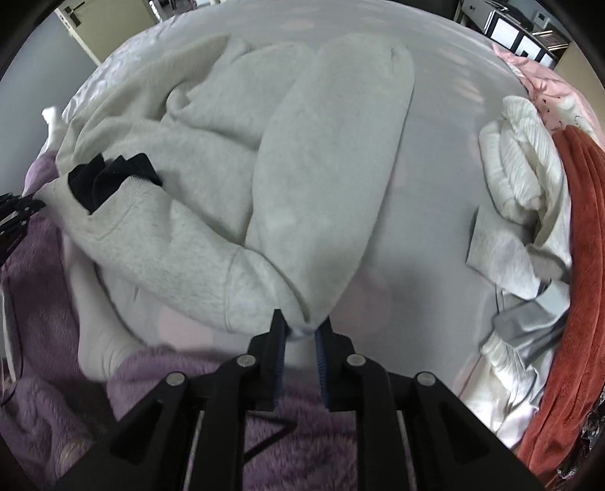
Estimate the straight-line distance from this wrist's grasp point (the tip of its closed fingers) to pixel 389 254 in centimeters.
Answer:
14.0

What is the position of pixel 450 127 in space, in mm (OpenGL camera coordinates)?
(237, 200, -266)

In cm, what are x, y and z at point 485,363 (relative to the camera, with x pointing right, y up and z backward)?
(19.8, -11.5, -16.7)

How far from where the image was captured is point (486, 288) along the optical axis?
0.200 meters

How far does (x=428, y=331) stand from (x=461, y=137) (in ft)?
0.956

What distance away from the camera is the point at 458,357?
7.55 inches

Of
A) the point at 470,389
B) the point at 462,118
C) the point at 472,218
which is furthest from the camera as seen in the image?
the point at 462,118

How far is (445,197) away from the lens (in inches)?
9.31

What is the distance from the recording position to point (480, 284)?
8.04 inches

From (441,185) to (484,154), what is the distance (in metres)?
0.098

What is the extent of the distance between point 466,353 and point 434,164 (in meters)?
0.233

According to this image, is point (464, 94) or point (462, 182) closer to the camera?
point (462, 182)

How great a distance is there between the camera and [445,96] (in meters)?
0.287

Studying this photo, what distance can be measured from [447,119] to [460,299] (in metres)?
0.281

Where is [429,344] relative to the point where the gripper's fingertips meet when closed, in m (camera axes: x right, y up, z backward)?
(0.133, -0.056, -0.072)

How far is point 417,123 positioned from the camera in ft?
0.880

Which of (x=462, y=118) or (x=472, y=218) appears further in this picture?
(x=462, y=118)

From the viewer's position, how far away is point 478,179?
0.771 feet

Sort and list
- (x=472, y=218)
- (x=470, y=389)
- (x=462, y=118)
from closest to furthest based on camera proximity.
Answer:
(x=470, y=389), (x=472, y=218), (x=462, y=118)

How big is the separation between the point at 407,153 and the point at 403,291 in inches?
6.92

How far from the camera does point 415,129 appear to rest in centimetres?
26.6

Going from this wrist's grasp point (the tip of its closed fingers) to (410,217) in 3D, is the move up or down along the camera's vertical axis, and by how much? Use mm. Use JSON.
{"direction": "up", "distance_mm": 78}

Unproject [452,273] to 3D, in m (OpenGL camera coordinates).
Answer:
(0.168, -0.020, -0.216)

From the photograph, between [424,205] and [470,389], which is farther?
[424,205]

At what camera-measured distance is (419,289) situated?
216mm

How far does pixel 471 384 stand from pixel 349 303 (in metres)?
0.168
